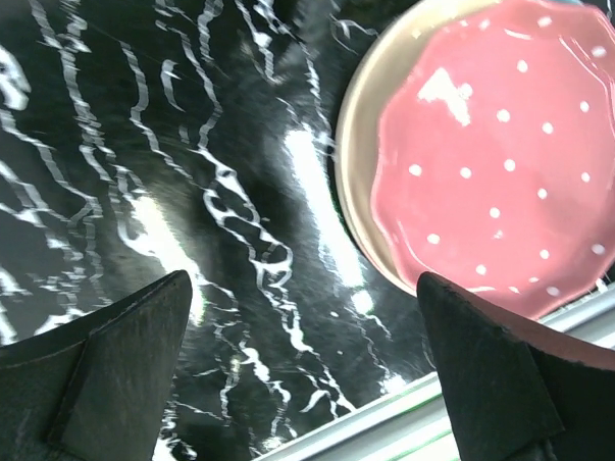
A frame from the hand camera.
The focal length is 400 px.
Along the camera's viewing axis, the spot at pixel [156, 224] is 24.5 cm out.
Along the camera's viewing axis, the spot at pixel [494, 338] is 9.0 cm out.
Of the spot at pixel [577, 355] and the spot at pixel [389, 121], the shallower in depth is the spot at pixel [577, 355].
Going straight from the spot at pixel [577, 355] to the spot at pixel [369, 35] covers 22.6 cm.
